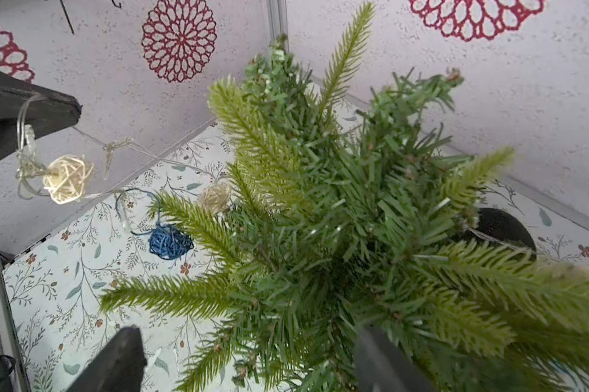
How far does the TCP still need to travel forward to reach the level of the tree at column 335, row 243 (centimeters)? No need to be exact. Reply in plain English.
The forward offset of the tree at column 335, row 243 from the gripper's fingertips along the tool axis is 8 centimeters.
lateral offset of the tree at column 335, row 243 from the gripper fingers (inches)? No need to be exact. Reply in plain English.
For the fingers to line up with the tree at column 335, row 243, the hand should shift 2 inches to the right.
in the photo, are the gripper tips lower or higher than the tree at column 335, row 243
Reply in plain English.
In the photo, the gripper tips appear lower than the tree at column 335, row 243.
